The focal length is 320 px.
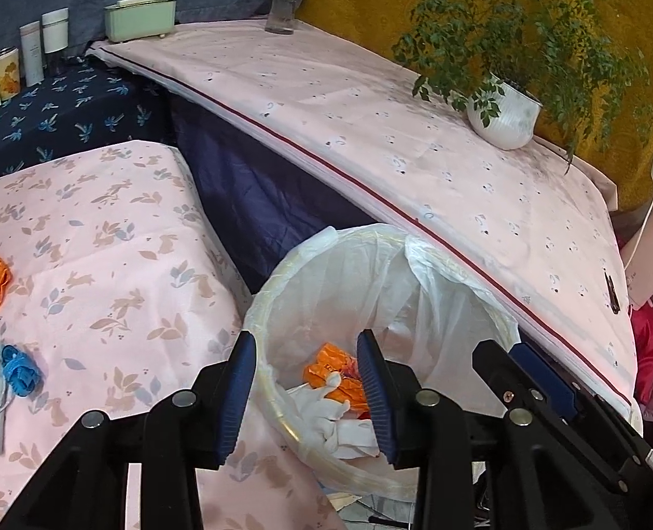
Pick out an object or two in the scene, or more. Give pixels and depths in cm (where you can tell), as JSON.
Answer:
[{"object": "pink leaf-print table", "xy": [107, 249], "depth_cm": 24.5}, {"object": "clear white bag", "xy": [386, 275]}, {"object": "blue scrunchie", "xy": [21, 372]}, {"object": "orange wrapper", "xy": [330, 369], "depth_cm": 41.8}]

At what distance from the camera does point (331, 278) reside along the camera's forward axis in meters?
0.349

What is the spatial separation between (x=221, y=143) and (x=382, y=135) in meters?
0.406

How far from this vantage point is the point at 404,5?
693 millimetres

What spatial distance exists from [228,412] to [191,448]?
0.056 feet

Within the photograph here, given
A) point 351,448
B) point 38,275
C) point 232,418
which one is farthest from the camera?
point 351,448

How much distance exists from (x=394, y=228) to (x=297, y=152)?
15.6 cm

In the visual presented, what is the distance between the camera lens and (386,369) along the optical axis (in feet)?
0.324

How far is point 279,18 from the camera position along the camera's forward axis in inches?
31.63

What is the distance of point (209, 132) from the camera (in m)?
0.668

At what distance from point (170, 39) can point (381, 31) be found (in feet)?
2.131

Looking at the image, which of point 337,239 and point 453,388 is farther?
point 453,388

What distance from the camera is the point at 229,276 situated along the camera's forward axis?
13.36 inches

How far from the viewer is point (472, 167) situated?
468mm

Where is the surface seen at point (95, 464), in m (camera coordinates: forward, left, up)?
(0.048, 0.052, -0.047)

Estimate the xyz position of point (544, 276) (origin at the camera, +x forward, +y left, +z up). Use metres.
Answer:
(0.330, -0.272, -0.016)

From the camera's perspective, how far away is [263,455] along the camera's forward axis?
181mm

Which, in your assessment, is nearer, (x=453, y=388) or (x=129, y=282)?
(x=129, y=282)
